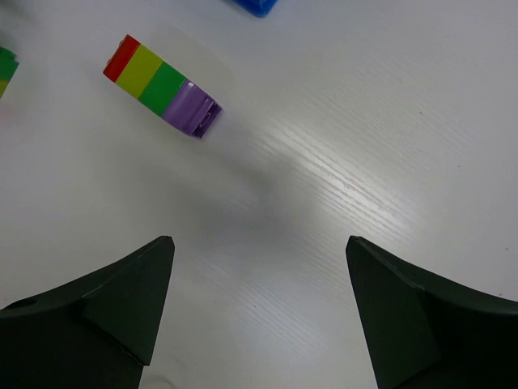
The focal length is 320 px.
Q1. A puck slides from the yellow-green lego brick located at [144, 62] horizontally toward the left border of the image. Will it go over the image's central vertical line?
A1. No.

Q2. When the gripper slides sideways to push the purple lego located at [191, 113], which side of the gripper leads, left or right, from the camera's view?
A2. Left.

